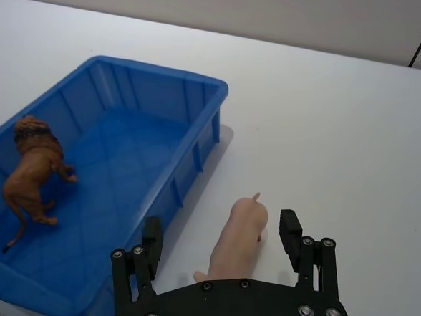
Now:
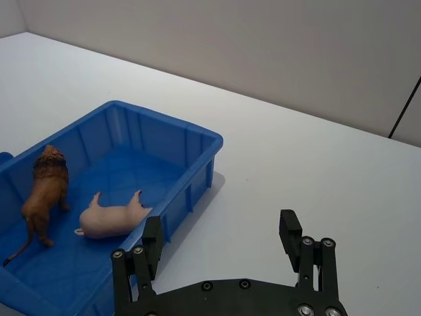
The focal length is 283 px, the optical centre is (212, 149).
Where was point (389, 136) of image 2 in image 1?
[410, 65]
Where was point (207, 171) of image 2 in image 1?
[214, 125]
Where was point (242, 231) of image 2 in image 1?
[259, 186]
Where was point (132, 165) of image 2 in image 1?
[129, 127]
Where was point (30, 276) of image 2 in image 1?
[34, 259]
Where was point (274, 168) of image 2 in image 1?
[287, 114]
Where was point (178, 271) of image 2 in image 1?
[195, 237]
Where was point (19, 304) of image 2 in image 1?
[19, 297]
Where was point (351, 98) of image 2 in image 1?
[367, 26]
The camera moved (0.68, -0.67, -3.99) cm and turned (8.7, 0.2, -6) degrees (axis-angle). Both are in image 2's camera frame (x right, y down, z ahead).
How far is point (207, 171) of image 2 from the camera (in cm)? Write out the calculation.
Match in image 1: (214, 125)
Lens distortion: small
With the camera's turn undone = (214, 125) rotated by (-8.7, -0.2, 6) degrees = (213, 168)
Disparity in x = 213 - 207 = 6 px, too small to triangulate
Depth by eye ≈ 34.5 cm
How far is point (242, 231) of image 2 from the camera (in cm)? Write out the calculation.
Match in image 1: (259, 186)
Lens distortion: small
With the camera's turn undone = (259, 186) rotated by (-8.7, -0.2, 6) degrees = (253, 236)
Disparity in x = 253 - 242 = 11 px
Pixels from centre = 253 - 212 = 41 px
Depth = (focal length · move right - pixels from centre · move ahead) / disparity = (283 · 0.68 - 41 · (-3.99)) / 11 = (192.44 - (-163.59)) / 11 = 356.03 / 11 = 32.4 cm
